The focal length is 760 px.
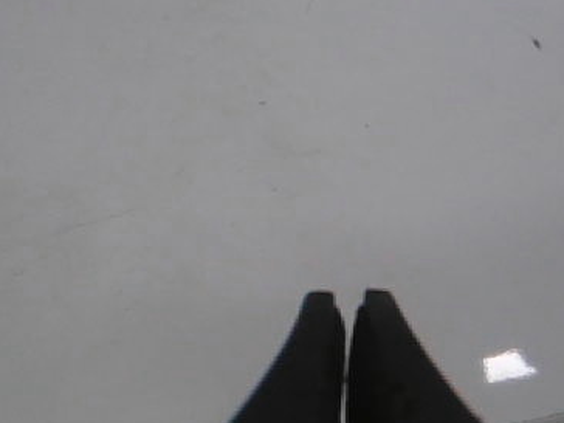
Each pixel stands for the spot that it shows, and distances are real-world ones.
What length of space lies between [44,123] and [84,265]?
0.042 metres

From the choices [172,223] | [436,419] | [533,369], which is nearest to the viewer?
[436,419]

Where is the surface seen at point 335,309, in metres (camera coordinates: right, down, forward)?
(0.007, 0.013, 0.107)

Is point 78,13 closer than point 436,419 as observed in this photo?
No

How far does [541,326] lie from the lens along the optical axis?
0.628 ft

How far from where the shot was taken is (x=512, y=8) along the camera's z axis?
0.669ft

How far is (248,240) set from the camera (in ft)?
0.679

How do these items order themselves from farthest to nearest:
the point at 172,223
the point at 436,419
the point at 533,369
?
the point at 172,223, the point at 533,369, the point at 436,419

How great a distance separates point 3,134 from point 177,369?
0.268ft

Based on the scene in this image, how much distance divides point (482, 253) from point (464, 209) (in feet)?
0.040

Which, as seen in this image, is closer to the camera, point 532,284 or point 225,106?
point 532,284

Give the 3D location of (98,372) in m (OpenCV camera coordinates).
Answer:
(-0.047, 0.041, 0.209)

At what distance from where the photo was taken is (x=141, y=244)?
0.212 m

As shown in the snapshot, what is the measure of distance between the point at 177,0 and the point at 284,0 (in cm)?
3.1

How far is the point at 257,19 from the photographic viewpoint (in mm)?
215

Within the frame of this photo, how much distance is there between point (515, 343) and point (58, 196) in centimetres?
12.8

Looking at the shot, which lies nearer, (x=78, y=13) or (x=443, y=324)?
(x=443, y=324)

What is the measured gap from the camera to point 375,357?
3.67 inches

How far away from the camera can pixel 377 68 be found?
20.8 centimetres

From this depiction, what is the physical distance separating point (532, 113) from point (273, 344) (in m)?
0.091

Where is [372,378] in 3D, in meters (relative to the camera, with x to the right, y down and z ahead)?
(0.010, 0.019, 0.089)

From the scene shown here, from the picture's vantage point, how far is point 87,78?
0.220 metres

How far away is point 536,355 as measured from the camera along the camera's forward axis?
191 millimetres
